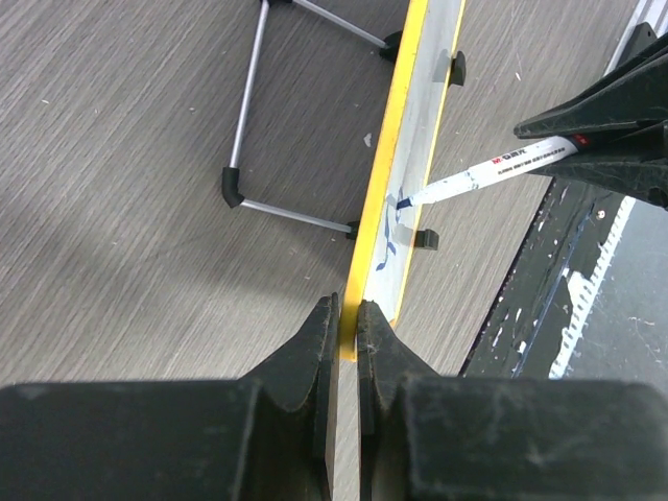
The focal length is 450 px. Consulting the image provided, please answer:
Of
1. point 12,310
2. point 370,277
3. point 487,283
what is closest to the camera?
point 370,277

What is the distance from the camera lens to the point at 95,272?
0.270m

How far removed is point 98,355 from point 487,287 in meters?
0.319

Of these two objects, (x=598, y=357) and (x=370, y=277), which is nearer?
(x=370, y=277)

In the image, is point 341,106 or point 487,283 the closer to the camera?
point 341,106

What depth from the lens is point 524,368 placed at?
1.429 ft

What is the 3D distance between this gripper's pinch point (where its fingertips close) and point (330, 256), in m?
0.191

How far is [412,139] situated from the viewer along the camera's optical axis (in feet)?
0.606

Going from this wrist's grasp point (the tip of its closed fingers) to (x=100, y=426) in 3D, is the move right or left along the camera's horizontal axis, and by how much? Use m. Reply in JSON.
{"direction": "left", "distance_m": 0.021}

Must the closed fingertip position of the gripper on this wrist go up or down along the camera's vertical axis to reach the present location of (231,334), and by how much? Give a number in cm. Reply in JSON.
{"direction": "down", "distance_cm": 3.8}

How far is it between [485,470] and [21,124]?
0.976 ft

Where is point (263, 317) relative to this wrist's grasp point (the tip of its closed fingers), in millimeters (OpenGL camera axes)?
(-52, -28, -168)

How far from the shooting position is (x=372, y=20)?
348mm

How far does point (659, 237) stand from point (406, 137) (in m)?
0.535

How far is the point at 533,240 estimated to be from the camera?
1.446 ft

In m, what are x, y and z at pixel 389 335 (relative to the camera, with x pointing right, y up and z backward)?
(0.013, -0.020, -0.106)

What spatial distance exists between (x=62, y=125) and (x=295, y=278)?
16.9 centimetres

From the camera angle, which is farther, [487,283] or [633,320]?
[633,320]

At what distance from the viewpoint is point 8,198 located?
25.0 cm

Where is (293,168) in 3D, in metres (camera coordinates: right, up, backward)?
(-0.028, 0.058, -0.323)

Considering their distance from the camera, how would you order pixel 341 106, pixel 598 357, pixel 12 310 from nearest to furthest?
pixel 12 310 → pixel 341 106 → pixel 598 357

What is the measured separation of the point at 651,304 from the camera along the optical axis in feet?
1.770

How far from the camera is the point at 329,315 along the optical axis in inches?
4.81

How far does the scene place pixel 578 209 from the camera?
0.469 metres

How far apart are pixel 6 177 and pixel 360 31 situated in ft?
0.826

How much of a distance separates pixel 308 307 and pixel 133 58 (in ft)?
0.642

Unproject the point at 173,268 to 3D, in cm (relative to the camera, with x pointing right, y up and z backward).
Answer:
(-10.1, -1.2, -28.9)
